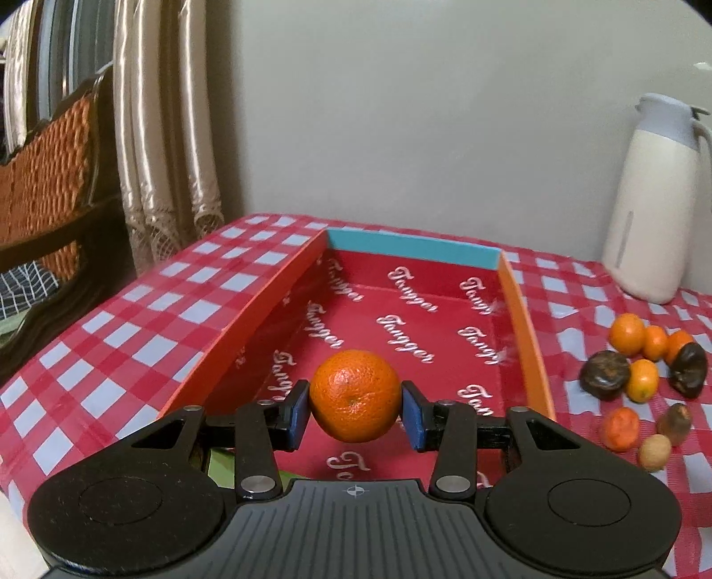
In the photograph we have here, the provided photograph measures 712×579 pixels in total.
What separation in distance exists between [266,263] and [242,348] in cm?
20.8

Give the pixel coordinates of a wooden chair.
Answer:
(49, 187)

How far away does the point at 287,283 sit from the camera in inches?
9.45

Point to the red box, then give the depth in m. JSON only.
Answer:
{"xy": [401, 312], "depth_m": 0.288}

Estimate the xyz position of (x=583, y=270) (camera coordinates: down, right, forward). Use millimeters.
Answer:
(-51, 303, 366)

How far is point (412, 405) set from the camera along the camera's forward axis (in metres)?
0.11

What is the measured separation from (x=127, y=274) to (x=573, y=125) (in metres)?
0.88

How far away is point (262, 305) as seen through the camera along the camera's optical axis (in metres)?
0.21

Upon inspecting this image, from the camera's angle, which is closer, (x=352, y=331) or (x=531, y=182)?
(x=352, y=331)

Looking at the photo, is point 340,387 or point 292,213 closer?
point 340,387

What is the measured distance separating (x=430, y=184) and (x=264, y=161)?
30.2cm

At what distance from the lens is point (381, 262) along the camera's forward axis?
308 millimetres

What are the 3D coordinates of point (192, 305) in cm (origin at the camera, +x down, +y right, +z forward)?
(-0.2, -15.9, 29.8)

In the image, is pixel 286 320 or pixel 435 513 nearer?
pixel 435 513

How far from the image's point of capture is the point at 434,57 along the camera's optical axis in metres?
0.37

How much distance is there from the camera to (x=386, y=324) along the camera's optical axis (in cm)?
27.2

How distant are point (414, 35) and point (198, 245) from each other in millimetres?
445

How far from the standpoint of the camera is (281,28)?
408mm

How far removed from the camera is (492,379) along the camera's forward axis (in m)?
0.22
